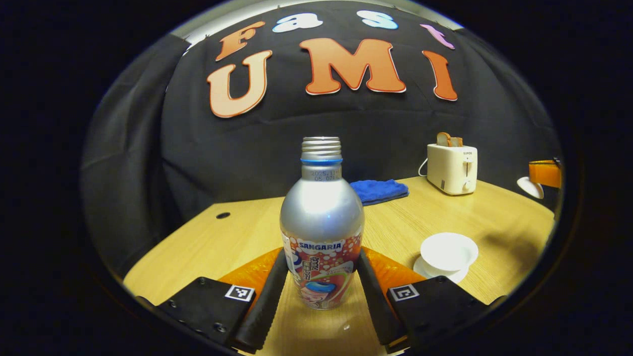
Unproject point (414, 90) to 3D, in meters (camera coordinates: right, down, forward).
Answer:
(0.411, -0.421, 0.489)

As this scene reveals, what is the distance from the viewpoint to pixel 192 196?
0.600m

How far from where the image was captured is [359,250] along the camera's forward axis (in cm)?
11.2

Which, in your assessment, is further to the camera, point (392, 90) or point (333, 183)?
point (392, 90)

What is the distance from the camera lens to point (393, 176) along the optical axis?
0.604m

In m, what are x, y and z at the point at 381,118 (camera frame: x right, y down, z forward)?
(0.242, -0.254, 0.529)

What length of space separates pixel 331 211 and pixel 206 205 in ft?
2.488

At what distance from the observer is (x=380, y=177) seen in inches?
23.61

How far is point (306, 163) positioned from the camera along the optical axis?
98 millimetres

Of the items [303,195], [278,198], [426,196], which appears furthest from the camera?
[278,198]

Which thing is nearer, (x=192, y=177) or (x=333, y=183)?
(x=333, y=183)

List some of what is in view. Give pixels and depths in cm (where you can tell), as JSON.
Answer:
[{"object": "cup", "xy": [448, 250]}, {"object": "table", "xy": [238, 239], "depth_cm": 34.0}, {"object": "bottle", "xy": [321, 224], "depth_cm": 8.9}]

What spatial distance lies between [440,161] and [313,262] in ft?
1.820

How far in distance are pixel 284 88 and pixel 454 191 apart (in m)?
0.699

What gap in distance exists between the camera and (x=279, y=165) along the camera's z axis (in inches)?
22.65

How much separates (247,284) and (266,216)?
0.406 metres

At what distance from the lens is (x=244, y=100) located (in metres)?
0.500

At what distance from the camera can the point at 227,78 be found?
0.471 m
